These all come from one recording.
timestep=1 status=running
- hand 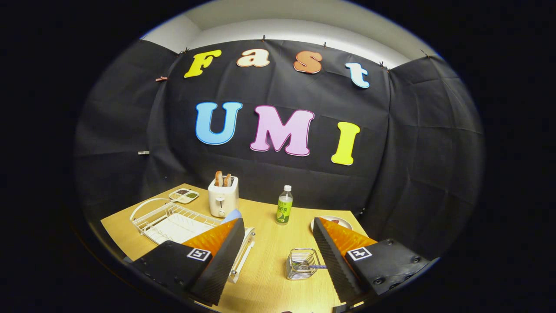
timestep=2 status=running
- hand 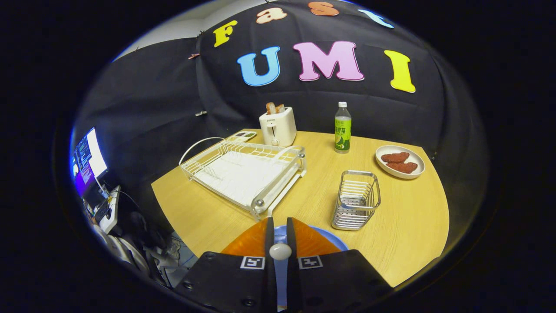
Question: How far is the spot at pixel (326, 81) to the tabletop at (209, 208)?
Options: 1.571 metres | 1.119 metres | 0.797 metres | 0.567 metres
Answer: 0.797 metres

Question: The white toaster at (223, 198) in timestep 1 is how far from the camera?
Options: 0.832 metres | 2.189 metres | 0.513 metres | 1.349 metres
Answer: 0.513 metres

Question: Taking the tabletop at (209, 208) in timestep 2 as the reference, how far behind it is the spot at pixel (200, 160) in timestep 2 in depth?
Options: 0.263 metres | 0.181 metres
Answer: 0.263 metres

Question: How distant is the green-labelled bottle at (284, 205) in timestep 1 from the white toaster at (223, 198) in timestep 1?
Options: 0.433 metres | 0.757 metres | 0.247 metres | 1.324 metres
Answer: 0.247 metres

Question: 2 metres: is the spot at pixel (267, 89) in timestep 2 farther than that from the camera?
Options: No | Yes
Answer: No

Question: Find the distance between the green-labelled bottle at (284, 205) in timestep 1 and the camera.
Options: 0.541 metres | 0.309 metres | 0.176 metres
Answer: 0.541 metres

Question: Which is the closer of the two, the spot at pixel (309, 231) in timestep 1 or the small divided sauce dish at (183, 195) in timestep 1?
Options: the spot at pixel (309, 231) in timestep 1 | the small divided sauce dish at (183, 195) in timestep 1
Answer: the spot at pixel (309, 231) in timestep 1

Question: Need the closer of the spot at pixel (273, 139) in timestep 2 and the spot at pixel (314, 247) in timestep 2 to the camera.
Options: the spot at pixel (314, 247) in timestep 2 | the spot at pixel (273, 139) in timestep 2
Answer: the spot at pixel (314, 247) in timestep 2

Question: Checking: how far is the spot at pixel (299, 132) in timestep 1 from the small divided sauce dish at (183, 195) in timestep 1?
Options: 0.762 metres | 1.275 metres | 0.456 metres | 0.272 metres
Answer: 0.762 metres

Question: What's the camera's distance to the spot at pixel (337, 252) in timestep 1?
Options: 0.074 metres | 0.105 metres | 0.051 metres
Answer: 0.074 metres

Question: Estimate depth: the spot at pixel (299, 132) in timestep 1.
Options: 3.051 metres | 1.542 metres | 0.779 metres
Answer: 0.779 metres

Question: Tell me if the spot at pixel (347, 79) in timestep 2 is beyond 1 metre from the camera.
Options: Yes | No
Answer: No

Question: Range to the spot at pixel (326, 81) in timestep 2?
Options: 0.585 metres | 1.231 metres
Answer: 0.585 metres

